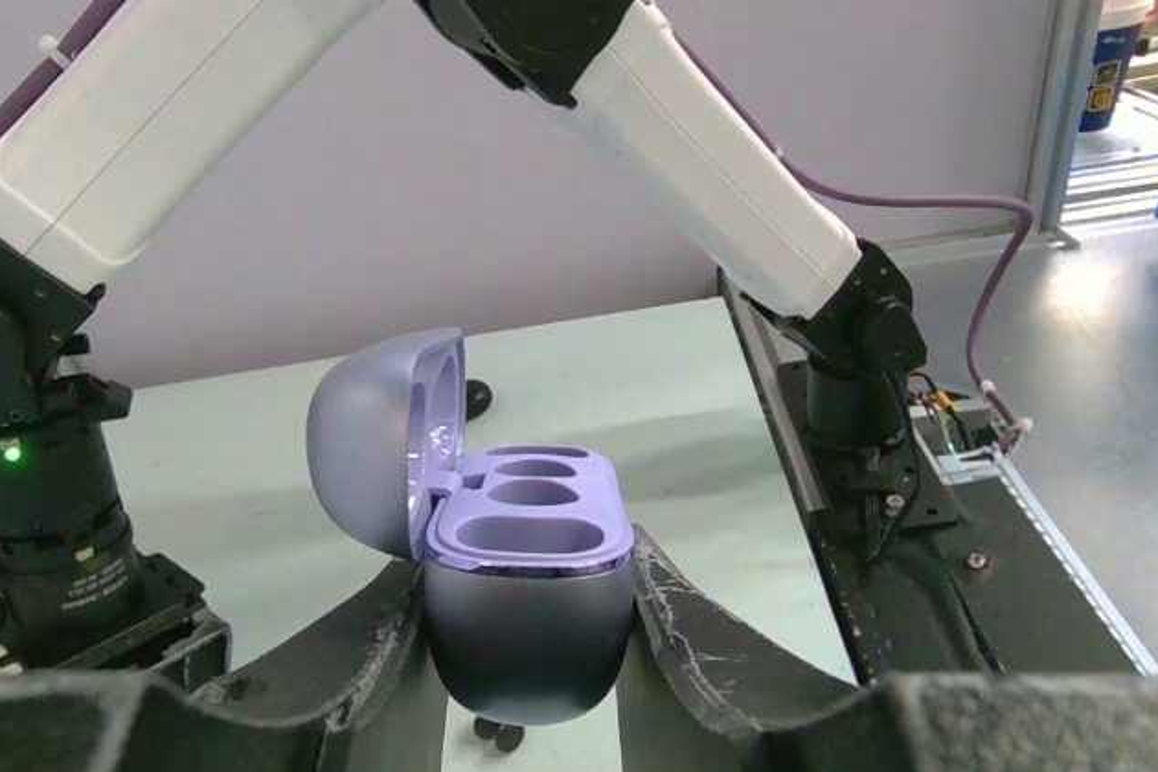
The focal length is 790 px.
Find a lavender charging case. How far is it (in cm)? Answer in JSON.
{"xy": [506, 515], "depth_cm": 10.5}
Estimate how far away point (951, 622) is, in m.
0.407
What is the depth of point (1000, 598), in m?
0.412
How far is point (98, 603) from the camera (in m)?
0.355
